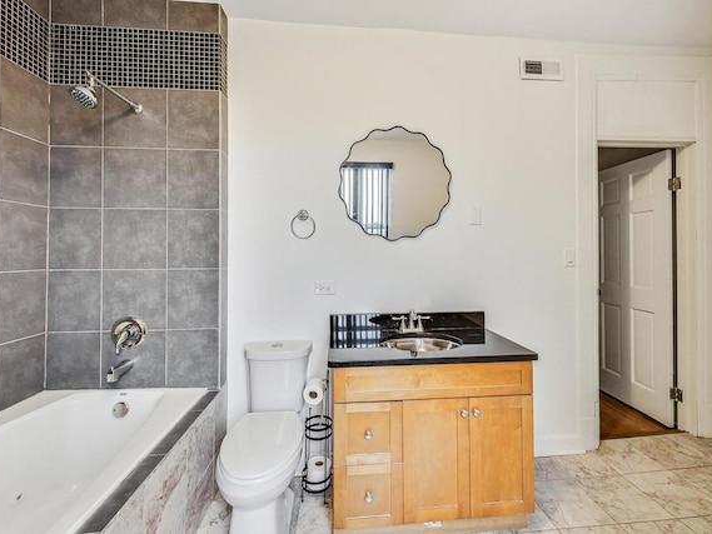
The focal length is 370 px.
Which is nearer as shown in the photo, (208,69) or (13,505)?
(13,505)

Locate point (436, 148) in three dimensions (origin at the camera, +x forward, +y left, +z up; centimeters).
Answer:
(214, -47, 70)

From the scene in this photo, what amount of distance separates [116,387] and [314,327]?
1.03 meters

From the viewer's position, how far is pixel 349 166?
6.87 ft

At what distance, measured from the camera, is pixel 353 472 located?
59.3 inches

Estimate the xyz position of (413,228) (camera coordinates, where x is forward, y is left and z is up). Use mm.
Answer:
(2127, -338, 227)

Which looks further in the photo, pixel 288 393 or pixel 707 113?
pixel 707 113

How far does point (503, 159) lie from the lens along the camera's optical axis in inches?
85.9

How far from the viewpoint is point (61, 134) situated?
6.11ft

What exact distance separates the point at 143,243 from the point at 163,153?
47cm

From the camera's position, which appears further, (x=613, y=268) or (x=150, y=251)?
(x=613, y=268)

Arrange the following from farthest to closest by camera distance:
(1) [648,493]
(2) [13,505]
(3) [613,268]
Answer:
(3) [613,268]
(1) [648,493]
(2) [13,505]

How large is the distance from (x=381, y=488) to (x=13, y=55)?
8.06 ft

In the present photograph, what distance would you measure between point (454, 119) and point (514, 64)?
1.68 ft

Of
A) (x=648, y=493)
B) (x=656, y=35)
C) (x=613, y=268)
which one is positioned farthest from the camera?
(x=613, y=268)

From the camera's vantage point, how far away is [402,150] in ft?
6.95

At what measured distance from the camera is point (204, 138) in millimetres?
1906

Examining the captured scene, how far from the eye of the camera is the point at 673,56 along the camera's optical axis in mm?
2264

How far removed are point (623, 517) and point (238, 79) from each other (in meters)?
2.93

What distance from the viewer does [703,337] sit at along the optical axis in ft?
7.53

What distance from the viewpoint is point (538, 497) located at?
1.82m

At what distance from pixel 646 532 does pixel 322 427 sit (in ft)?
5.11

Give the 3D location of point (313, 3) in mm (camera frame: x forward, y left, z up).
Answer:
(1908, 219, 1374)
